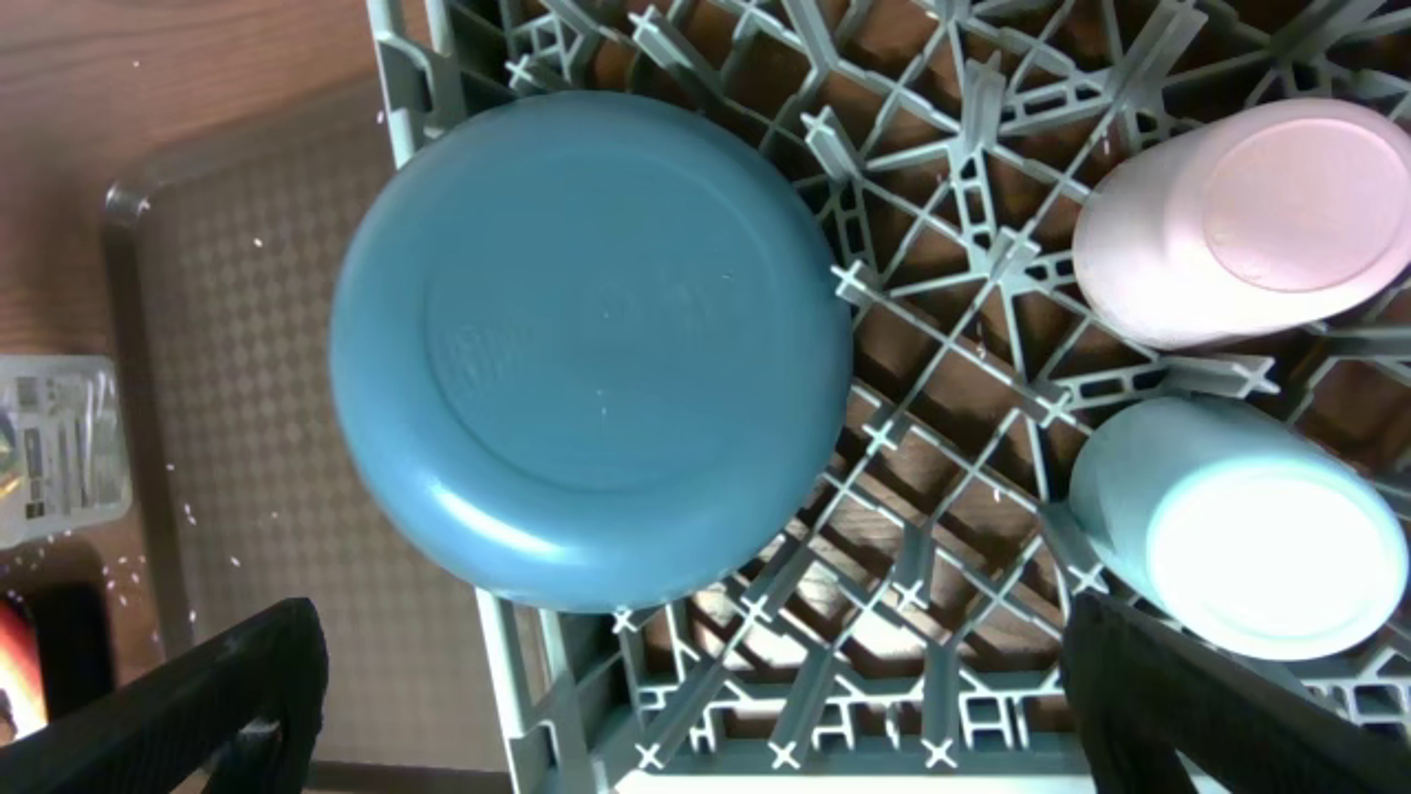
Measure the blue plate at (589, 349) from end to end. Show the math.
Real span ≈ 18.0 cm
Opposite edges: (331, 351), (849, 351)
Apparent span = 849 - 331 = 518 px
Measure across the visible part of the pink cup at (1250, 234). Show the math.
Real span ≈ 5.7 cm
Opposite edges: (1218, 123), (1277, 328)
Apparent span = √((1277 - 1218)² + (328 - 123)²) = 213 px
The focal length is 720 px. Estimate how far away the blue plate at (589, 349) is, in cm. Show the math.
Distance from the camera = focal length · real span / apparent span = 720 · 18.0 / 518 = 25.0 cm
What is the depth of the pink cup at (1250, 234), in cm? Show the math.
Distance from the camera = focal length · real span / apparent span = 720 · 5.7 / 213 = 19.3 cm
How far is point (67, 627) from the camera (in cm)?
51.5
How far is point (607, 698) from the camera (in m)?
0.348
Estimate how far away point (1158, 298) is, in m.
0.214
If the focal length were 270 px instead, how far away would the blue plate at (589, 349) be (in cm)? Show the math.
Distance from the camera = focal length · real span / apparent span = 270 · 18.0 / 518 = 9.4 cm
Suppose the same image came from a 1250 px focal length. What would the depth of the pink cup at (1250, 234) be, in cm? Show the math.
Distance from the camera = focal length · real span / apparent span = 1250 · 5.7 / 213 = 33.5 cm
